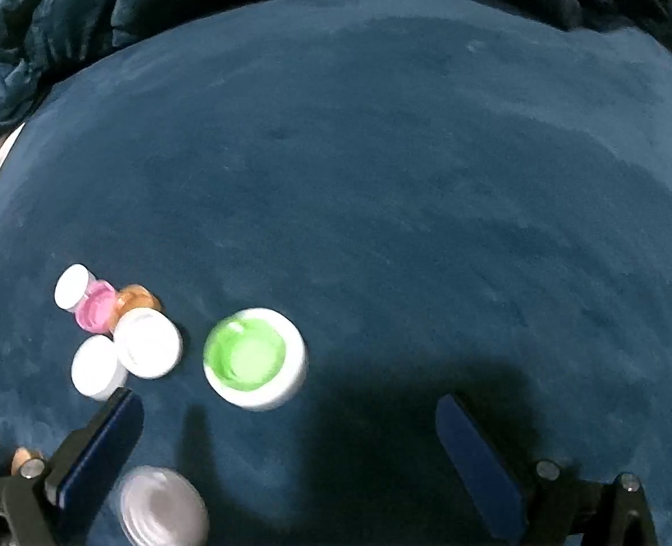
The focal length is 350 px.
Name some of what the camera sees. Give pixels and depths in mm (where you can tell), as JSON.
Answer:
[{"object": "green cap", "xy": [254, 358], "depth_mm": 130}, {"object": "clear cap", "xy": [165, 514]}]

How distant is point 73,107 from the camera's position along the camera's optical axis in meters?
0.358

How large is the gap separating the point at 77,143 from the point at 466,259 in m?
0.390

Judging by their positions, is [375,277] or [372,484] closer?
[372,484]

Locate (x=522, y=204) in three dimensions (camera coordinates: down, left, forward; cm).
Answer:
(-3.6, -9.5, 15.8)

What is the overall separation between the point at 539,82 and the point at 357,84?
143 millimetres

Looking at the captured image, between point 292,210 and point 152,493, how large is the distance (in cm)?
14.7

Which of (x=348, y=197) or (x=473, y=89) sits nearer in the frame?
(x=348, y=197)

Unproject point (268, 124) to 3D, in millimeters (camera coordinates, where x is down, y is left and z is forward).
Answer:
(-102, 43, 221)

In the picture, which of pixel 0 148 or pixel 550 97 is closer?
pixel 550 97

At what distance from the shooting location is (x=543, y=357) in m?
0.122

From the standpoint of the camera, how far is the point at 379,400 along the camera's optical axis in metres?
0.126

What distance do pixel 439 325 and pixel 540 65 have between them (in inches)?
9.72

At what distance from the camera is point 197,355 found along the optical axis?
0.481 ft

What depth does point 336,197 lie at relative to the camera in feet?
0.583

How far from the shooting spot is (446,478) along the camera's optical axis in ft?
0.351

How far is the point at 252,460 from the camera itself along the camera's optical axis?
12.1 centimetres

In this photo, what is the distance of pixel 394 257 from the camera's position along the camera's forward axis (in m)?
0.155
